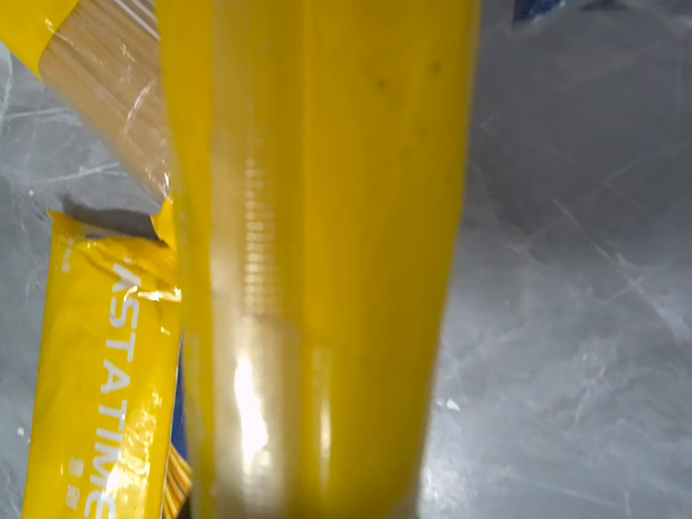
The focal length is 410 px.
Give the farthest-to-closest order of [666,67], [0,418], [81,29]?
[0,418]
[666,67]
[81,29]

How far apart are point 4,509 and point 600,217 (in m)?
0.351

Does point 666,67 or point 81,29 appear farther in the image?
point 666,67

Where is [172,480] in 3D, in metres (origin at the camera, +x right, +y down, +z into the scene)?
(-0.084, 0.098, 0.199)

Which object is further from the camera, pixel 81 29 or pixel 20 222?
pixel 20 222

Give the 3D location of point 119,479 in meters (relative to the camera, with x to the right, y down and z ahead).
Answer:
(-0.109, 0.097, 0.196)

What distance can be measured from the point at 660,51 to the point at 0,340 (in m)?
0.375

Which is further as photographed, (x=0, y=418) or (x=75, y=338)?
(x=0, y=418)

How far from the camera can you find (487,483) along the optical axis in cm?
21.7

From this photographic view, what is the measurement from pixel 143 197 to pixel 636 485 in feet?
0.887

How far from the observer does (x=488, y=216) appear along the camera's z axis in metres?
0.208

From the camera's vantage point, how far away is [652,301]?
0.683 feet

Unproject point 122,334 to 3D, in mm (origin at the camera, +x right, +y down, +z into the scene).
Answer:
(-110, 34, 193)

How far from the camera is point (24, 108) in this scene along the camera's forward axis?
0.214 m

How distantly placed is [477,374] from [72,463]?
202mm

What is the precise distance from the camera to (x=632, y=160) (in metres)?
0.204

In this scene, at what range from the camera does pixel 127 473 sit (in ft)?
0.643

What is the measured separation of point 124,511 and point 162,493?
1.8 centimetres

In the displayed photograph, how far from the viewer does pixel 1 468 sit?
230mm

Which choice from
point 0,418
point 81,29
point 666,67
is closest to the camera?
point 81,29

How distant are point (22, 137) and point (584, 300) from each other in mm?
313

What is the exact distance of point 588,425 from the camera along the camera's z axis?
21.3cm

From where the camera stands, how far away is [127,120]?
182 millimetres
